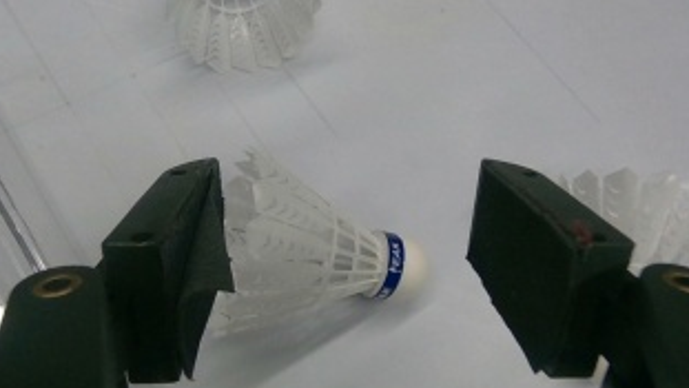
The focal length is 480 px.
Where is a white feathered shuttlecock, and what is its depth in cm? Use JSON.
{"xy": [242, 1], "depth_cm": 23.5}
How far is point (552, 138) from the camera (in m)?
0.234
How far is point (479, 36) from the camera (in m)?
0.250
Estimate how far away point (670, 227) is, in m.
0.167
